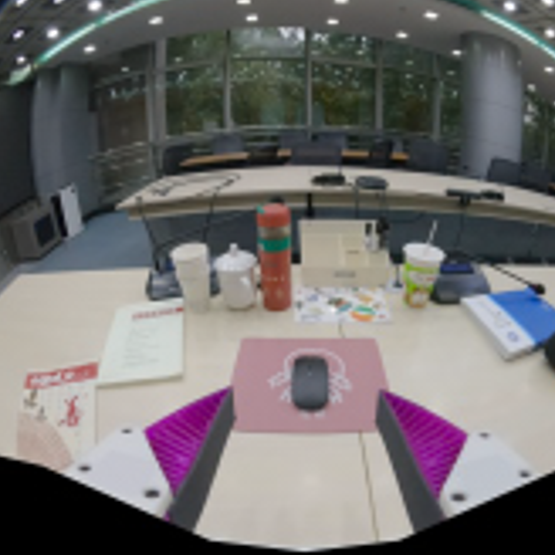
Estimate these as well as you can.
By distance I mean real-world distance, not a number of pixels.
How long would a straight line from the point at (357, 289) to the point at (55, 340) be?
Approximately 77.9 cm.

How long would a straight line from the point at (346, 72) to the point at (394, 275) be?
Approximately 512.4 cm.

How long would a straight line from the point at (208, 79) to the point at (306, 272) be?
Approximately 495.7 cm.

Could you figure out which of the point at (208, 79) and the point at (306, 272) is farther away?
The point at (208, 79).

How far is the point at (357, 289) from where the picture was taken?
Approximately 70.7 cm.

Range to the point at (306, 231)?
Approximately 77.7 cm.

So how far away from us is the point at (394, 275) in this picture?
Approximately 75.2 cm.

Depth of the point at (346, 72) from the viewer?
Approximately 423.9 cm.

